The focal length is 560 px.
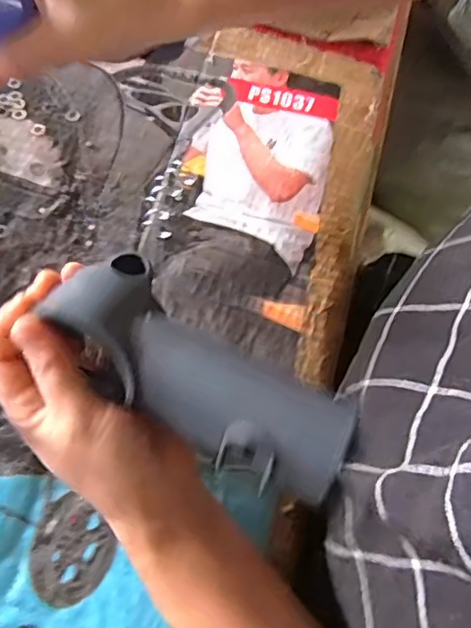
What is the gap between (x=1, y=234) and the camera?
369 mm

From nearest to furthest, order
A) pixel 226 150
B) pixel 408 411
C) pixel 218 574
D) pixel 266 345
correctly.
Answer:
pixel 408 411 → pixel 218 574 → pixel 266 345 → pixel 226 150

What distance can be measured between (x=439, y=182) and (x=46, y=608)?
0.840 metres

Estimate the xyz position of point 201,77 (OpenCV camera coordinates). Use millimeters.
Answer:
(-28, -191, 431)

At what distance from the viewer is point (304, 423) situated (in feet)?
0.838

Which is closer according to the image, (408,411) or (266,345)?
(408,411)

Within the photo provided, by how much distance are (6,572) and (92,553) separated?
4.6cm

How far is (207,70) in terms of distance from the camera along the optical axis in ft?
1.418

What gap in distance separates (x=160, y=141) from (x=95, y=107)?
0.056 metres

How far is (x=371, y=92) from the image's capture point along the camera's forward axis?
444 millimetres

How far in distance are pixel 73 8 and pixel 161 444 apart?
0.222 metres

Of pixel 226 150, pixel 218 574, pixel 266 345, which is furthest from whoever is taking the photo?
pixel 226 150

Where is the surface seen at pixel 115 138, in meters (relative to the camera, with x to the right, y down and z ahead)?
(-0.091, -0.134, 0.408)

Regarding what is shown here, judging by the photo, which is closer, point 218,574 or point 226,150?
point 218,574

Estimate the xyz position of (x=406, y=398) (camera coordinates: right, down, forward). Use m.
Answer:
(0.066, 0.031, 0.229)

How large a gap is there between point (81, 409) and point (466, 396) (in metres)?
0.164

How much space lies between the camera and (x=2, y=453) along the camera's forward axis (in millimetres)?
326

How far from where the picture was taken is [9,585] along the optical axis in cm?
30.9

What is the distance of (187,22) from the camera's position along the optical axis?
0.930 feet

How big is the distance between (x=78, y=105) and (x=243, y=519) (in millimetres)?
309

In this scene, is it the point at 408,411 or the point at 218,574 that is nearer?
the point at 408,411

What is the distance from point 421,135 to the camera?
0.849m

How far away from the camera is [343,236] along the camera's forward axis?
15.65 inches
